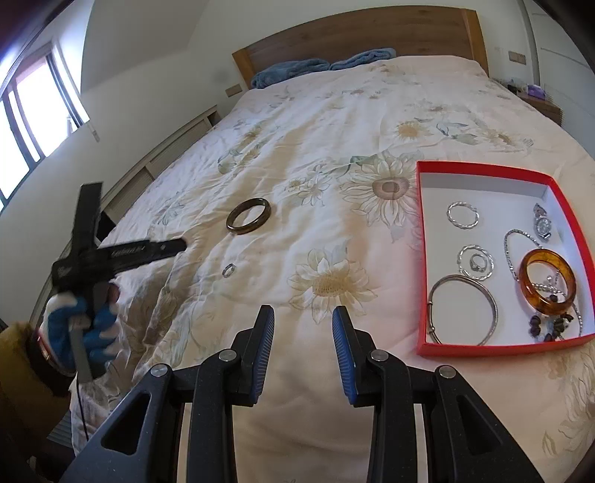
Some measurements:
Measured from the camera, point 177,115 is one hundred forty-four centimetres away.
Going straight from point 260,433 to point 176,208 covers forty-seven centimetres.
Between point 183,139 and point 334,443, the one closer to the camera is point 334,443.
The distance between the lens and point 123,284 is thirty-five centimetres.
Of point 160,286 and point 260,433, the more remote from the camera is point 160,286.
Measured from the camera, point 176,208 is forty-six centimetres away.
